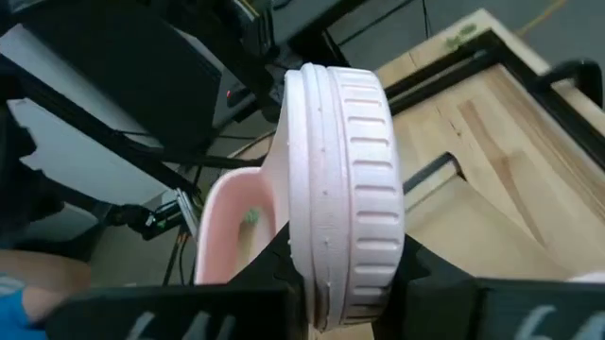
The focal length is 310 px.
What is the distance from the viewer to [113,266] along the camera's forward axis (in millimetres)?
3055

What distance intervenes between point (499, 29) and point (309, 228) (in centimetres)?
66.6

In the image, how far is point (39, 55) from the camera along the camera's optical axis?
245.2 cm

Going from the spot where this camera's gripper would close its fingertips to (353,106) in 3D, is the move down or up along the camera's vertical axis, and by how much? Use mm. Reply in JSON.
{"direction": "up", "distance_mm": 35}

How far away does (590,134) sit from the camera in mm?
377

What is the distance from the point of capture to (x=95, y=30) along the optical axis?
251.9cm

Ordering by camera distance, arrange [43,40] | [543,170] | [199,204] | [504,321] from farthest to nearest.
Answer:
1. [43,40]
2. [199,204]
3. [543,170]
4. [504,321]

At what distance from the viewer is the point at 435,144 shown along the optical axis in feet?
1.692

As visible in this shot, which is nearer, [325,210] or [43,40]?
[325,210]

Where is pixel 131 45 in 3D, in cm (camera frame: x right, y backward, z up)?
(-154.2, -265.7, 109.8)

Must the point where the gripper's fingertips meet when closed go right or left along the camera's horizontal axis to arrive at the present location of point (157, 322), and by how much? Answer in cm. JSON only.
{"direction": "left", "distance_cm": 2.9}

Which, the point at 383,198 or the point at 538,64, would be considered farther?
the point at 538,64

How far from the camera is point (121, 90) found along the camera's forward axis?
278.1 cm

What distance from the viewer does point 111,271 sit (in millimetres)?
3037

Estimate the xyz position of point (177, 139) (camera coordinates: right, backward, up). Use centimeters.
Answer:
(-137.3, -320.5, 33.7)

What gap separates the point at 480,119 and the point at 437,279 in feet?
1.669

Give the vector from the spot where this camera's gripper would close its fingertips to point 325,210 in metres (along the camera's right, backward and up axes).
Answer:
(-0.007, 0.042, 0.010)

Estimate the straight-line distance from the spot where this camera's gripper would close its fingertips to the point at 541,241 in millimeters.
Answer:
358

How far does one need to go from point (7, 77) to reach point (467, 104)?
0.783 m

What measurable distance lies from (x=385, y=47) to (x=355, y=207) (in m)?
2.502

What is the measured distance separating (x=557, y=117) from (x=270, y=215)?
0.440 m

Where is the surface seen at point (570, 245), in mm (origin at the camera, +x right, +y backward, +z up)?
(286, -332, -80)

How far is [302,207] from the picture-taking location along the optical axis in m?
0.068

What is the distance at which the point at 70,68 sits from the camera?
256.8 cm

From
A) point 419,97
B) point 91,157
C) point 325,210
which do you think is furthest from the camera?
point 91,157

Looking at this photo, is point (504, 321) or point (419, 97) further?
point (419, 97)

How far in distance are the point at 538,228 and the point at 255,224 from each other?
1.144 ft
